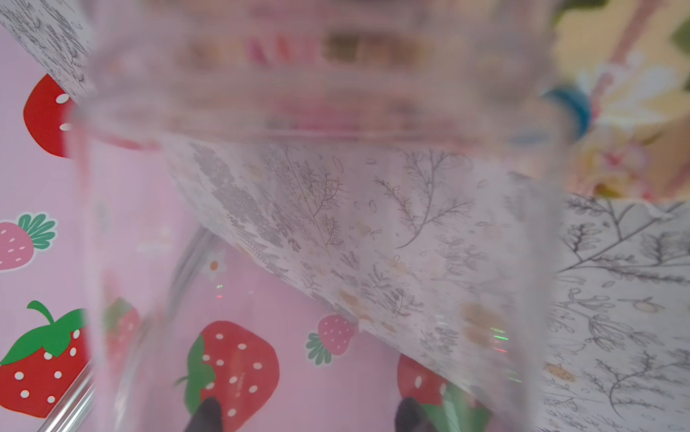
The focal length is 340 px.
quick check: the spot at pixel (599, 171) or the spot at pixel (33, 45) closer to cam? -> the spot at pixel (599, 171)
How distant is the spot at pixel (602, 261) from the spot at pixel (599, 171), in meters? -> 0.053 meters
Along the viewing direction, how far away is the spot at pixel (602, 261), in meters? -> 0.141 meters
